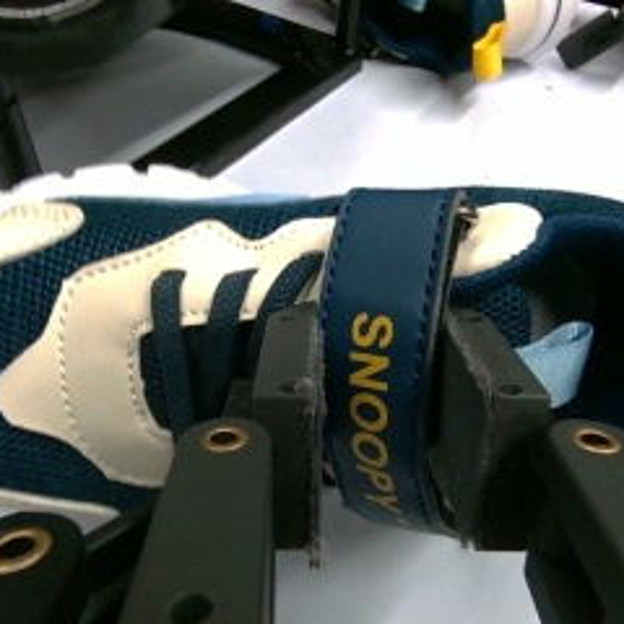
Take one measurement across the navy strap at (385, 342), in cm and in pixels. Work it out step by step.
Real span ≈ 6.8 cm
Endpoints: (376, 520), (394, 190)
Span in pixels = √((394 − 376)² + (520 − 190)²) = 330 px
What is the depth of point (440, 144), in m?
0.335
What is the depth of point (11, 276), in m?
0.114
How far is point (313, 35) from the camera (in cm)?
38.6
